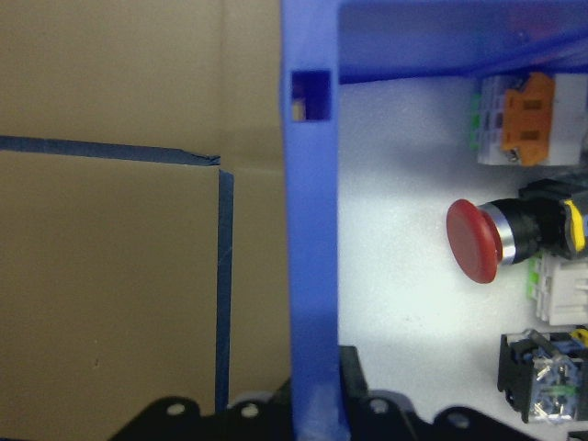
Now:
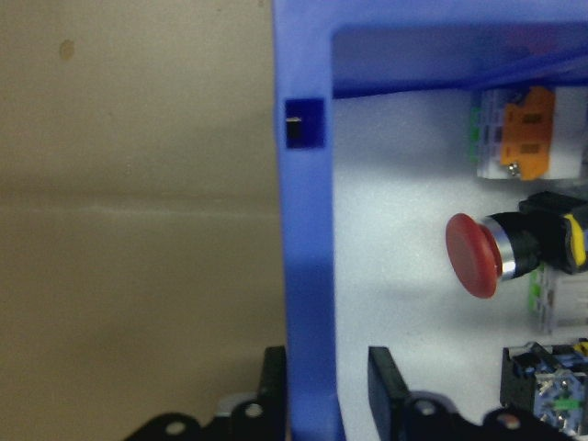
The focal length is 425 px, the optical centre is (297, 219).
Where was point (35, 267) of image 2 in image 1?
out of view
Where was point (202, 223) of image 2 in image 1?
out of view
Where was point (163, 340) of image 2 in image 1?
out of view
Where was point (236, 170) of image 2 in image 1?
out of view
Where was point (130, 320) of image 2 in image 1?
out of view
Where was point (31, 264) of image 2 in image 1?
out of view
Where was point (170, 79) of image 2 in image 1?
out of view
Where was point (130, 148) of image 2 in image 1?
out of view
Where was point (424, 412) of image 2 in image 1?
on the gripper
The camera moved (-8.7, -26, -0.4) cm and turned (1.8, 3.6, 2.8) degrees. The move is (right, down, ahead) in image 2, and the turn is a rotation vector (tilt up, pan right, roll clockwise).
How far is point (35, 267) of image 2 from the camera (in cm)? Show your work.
Same point in image 1: out of view, so can't triangulate
Depth by eye ≈ 23.4 cm
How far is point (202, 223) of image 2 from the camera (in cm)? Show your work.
Same point in image 1: out of view, so can't triangulate
Depth by eye ≈ 23.2 cm
